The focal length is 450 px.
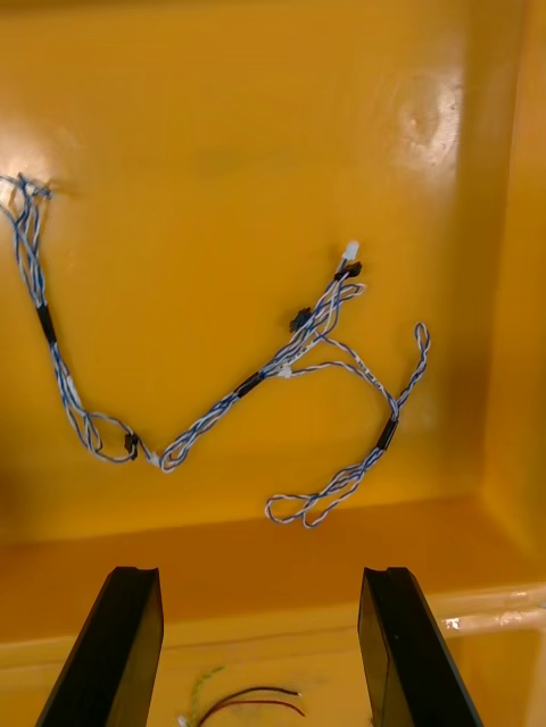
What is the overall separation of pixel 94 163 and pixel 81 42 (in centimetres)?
4.7

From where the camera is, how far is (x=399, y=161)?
0.211 metres

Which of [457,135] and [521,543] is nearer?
[457,135]

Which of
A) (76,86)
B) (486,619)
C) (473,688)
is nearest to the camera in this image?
(76,86)

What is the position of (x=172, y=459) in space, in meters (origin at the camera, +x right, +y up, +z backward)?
(-0.051, -0.054, -0.252)

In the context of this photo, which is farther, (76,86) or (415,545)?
(415,545)

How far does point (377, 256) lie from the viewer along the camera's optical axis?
22.5cm

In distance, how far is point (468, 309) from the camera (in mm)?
238

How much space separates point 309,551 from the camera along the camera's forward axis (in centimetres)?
25.1

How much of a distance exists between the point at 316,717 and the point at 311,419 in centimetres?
25.5

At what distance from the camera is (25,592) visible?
24.1 cm

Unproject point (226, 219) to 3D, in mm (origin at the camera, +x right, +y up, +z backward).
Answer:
(-17, 69, -214)

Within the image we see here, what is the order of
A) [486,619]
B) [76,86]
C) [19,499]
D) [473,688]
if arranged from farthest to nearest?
[473,688], [19,499], [486,619], [76,86]

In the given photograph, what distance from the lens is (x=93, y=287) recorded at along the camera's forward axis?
0.724 feet

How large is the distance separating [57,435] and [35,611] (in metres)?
0.090

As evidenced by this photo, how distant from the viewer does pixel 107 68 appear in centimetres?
19.1

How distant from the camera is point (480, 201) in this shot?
0.220 meters

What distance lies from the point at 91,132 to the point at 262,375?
138mm

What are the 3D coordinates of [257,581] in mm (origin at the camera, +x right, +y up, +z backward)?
(-3, -115, -236)

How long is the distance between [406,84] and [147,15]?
116 millimetres

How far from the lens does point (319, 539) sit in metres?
0.258

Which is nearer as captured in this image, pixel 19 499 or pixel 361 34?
pixel 361 34

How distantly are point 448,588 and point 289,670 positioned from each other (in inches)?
6.42
